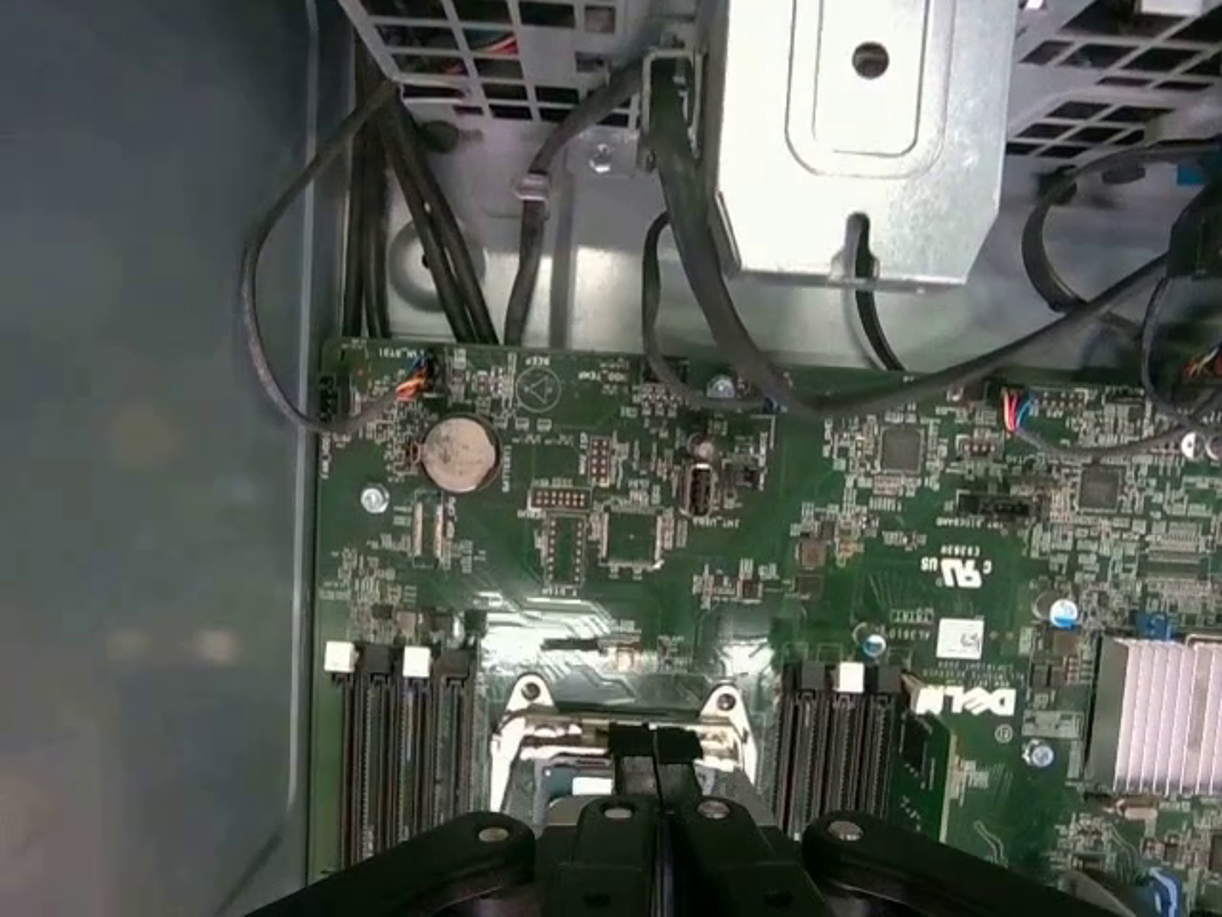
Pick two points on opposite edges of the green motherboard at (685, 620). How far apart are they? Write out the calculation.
Actual size ≈ 25.4 cm
Edges: (316, 607), (1207, 640)
Size in pixels = √((1207 − 316)² + (640 − 607)²) = 892 px
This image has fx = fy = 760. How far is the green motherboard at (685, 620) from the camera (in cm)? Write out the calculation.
Depth = focal length × actual size ÷ size in pixels = 760 × 25.4 ÷ 892 = 21.6 cm
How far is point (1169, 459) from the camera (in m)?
0.215
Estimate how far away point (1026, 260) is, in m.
0.201
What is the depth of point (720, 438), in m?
0.213
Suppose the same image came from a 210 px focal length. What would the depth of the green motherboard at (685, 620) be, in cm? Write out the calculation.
Depth = focal length × actual size ÷ size in pixels = 210 × 25.4 ÷ 892 = 6.0 cm
